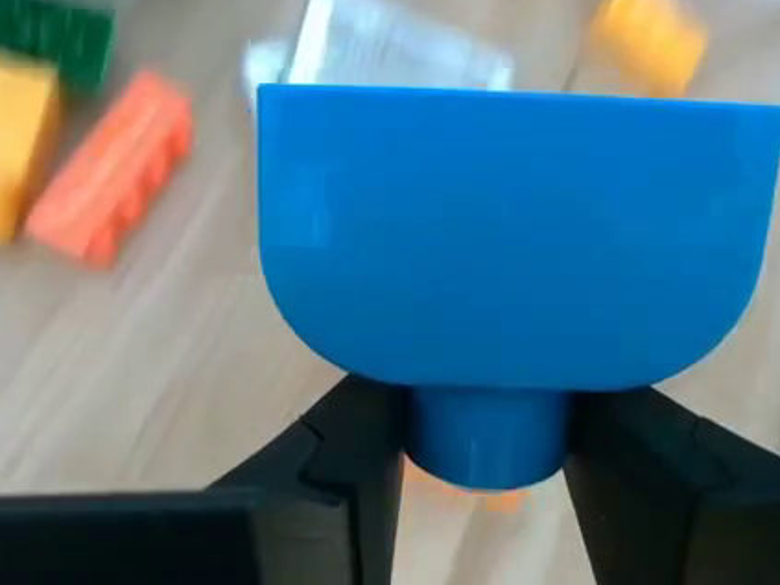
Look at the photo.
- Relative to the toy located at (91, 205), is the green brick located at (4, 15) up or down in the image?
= up
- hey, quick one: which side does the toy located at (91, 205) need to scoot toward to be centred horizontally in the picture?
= right
